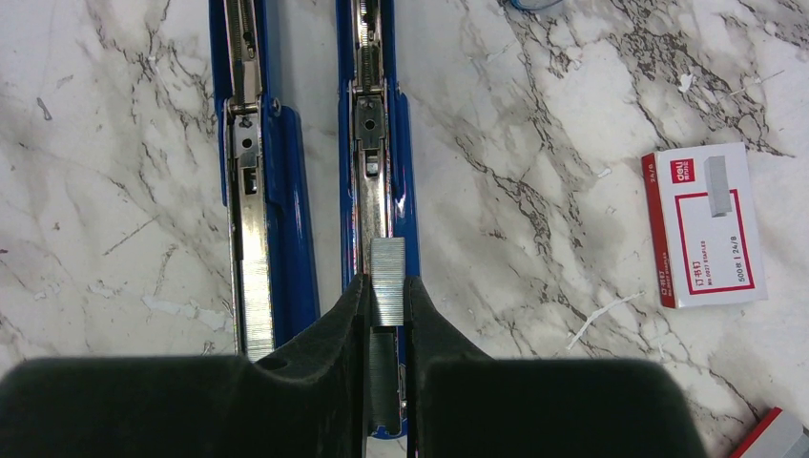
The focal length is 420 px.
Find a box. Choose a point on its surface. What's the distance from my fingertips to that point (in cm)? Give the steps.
Where the fingertips would meet: pixel (392, 284), depth ~ 14.9 cm
Box: pixel (694, 176), depth ~ 17.6 cm
Forward = object depth - fingertip depth = 17.6 - 14.9 = 2.7 cm
Right of the fingertips ~ 12.9 cm
Down from the fingertips ~ -4.2 cm
Distance = sqrt(forward**2 + right**2 + down**2) = sqrt(2.7**2 + 12.9**2 + (-4.2)**2) = 13.8 cm
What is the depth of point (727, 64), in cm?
18.9
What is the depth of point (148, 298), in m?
0.19
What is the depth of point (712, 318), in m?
0.18
